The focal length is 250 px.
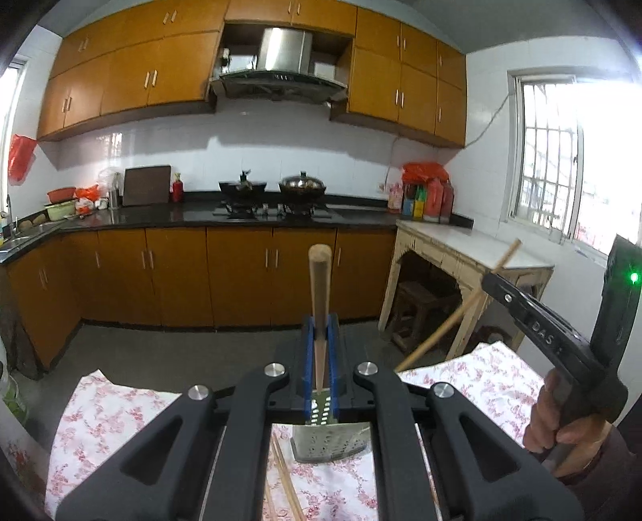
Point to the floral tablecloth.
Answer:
(108, 413)

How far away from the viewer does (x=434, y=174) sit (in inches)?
72.26

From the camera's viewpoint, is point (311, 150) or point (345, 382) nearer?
point (345, 382)

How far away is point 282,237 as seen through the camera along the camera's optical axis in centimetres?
138.1

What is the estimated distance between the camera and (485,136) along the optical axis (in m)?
1.458

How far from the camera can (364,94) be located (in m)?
1.361

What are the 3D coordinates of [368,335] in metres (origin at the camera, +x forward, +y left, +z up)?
(1.655, -0.335, -0.520)

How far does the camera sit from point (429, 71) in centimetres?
137.7

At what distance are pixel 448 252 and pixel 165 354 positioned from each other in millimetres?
1658

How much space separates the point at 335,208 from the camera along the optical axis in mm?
1847

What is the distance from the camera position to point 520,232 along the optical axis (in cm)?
128.3

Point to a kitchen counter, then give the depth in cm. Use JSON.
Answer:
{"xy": [161, 219], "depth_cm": 120.1}

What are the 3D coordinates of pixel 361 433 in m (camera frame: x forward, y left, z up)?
(0.297, -0.061, -0.255)

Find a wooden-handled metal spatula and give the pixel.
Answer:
[320, 281]

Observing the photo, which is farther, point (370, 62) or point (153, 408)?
point (370, 62)

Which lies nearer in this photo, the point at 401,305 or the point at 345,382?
the point at 345,382

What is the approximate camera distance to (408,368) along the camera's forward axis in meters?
1.325

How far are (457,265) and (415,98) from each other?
131.8 centimetres

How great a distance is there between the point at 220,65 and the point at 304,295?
1763mm

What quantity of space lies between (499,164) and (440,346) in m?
1.423
